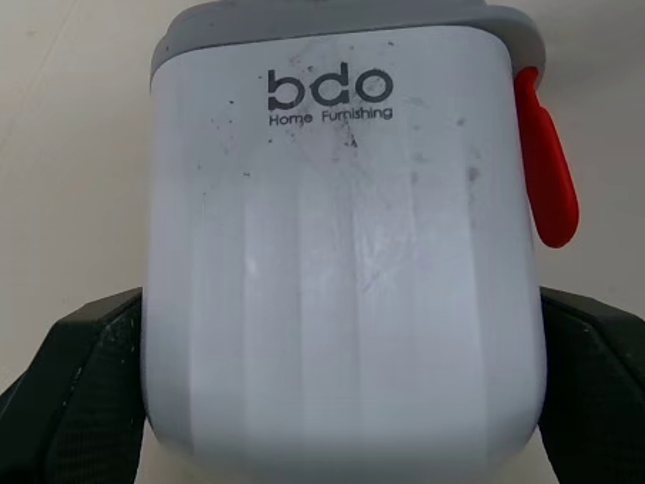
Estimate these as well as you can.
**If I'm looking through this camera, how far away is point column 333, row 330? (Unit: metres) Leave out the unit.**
0.073

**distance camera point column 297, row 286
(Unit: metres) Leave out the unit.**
0.075

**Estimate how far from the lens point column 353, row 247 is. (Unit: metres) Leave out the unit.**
0.076

